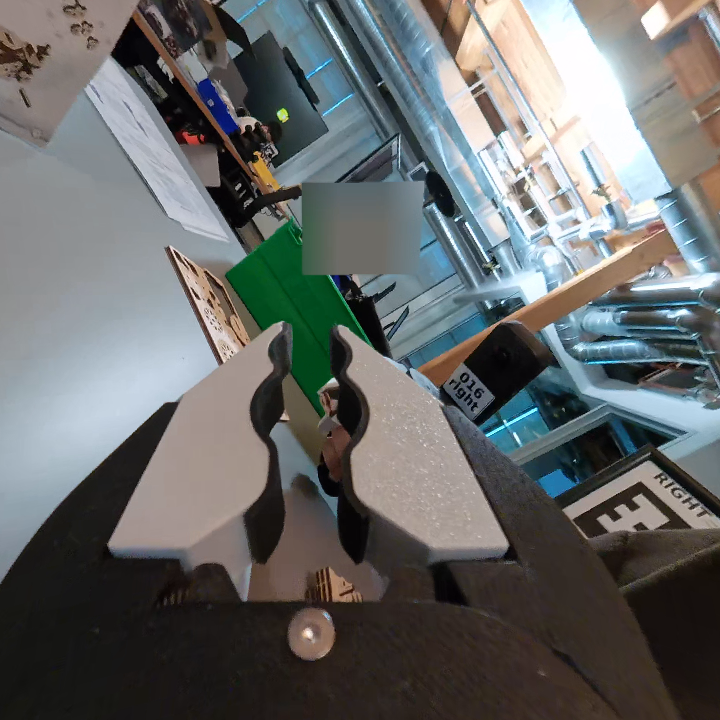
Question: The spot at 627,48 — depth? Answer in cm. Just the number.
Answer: 226

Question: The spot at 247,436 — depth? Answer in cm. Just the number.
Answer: 8

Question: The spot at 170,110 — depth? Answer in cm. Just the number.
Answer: 263

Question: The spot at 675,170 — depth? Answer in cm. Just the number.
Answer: 235

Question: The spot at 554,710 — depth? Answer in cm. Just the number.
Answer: 5

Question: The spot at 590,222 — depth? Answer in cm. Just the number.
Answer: 316

